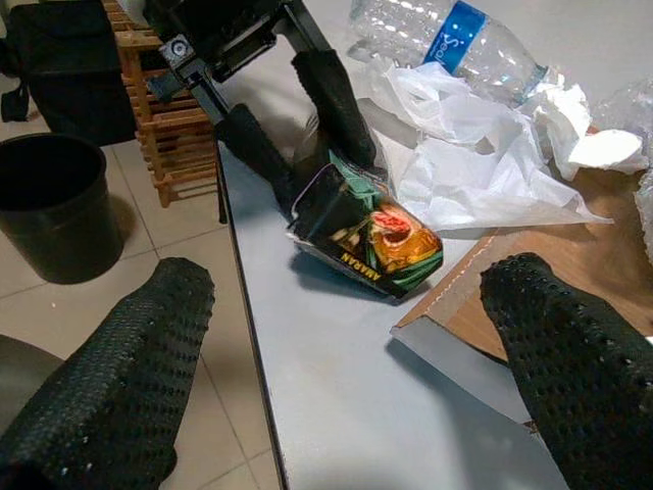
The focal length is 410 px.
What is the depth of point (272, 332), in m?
0.140
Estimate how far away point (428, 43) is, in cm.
26.3
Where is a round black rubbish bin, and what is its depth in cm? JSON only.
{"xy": [57, 218], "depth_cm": 76.6}
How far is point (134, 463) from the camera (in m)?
0.060
